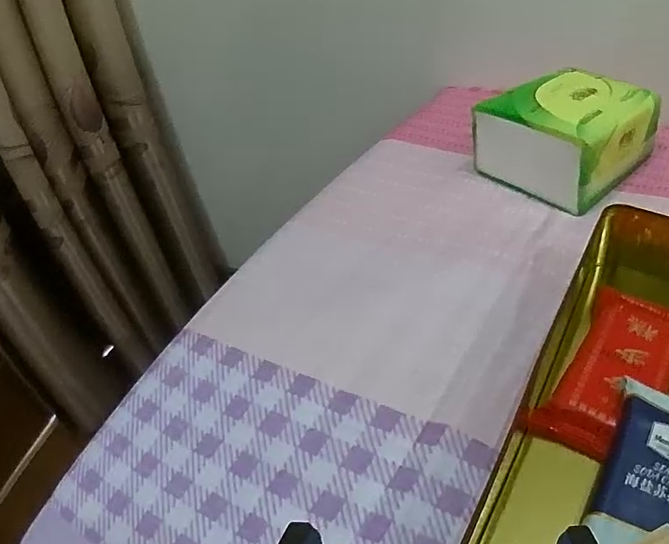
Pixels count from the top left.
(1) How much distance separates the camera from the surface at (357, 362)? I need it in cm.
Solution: approximately 28.5 cm
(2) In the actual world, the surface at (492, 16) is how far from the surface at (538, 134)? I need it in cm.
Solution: approximately 22.2 cm
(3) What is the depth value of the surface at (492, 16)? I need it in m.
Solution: approximately 0.485 m
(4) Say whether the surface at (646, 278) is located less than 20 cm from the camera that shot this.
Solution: no
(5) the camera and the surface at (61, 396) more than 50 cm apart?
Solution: yes
